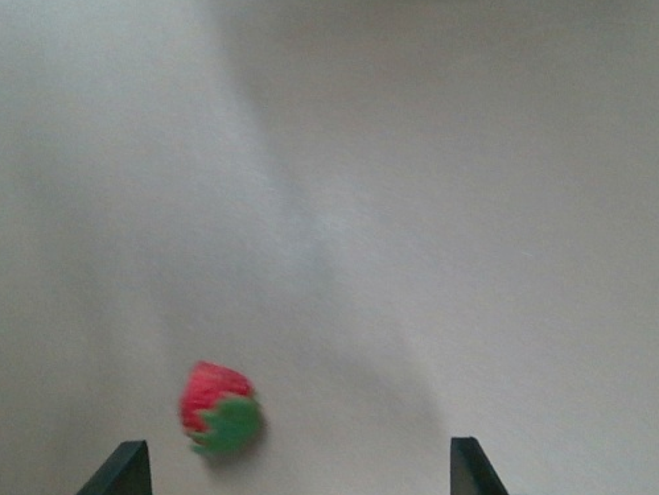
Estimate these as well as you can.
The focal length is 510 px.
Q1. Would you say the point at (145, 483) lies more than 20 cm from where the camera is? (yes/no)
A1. No

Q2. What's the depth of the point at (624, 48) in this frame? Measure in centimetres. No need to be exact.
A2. 25 cm or so.

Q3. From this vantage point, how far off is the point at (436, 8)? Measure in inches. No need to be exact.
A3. About 11 in.

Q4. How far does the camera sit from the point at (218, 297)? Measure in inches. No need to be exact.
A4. 9 in.

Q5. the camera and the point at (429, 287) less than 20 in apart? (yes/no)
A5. Yes

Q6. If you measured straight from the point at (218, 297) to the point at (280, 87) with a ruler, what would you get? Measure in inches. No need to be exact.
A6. 4 in

